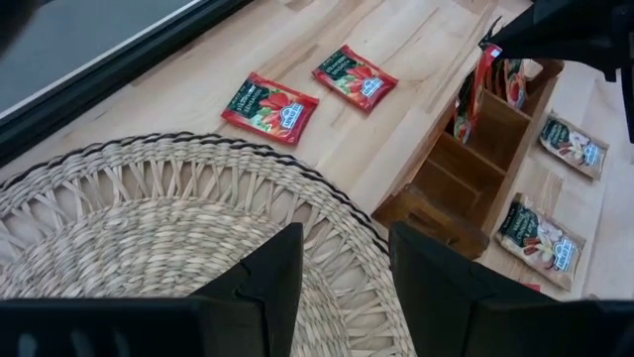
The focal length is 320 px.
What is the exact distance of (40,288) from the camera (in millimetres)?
209

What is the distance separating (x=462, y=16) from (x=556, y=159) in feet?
0.757

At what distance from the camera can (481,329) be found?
2.22 inches

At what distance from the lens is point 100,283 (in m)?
0.216

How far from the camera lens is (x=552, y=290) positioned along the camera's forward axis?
0.904 feet

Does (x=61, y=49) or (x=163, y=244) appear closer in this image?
(x=163, y=244)

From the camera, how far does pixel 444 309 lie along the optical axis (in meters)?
0.069

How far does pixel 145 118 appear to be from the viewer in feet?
0.931

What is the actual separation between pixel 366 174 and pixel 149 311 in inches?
10.67

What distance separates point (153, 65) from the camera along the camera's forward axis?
0.310 m

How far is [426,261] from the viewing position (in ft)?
0.251

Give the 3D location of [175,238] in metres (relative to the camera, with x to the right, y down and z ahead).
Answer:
(-0.106, 0.042, 0.237)

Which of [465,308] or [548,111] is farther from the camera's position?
[548,111]

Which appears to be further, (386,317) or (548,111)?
(548,111)

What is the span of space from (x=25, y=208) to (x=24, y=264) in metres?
0.041

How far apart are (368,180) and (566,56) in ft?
0.549

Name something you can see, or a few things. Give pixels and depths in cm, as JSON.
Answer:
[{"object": "mat", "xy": [149, 238], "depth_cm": 23.4}, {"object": "tray", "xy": [466, 170], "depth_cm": 28.8}]

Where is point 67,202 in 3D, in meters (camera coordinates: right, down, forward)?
(-0.186, 0.016, 0.236)
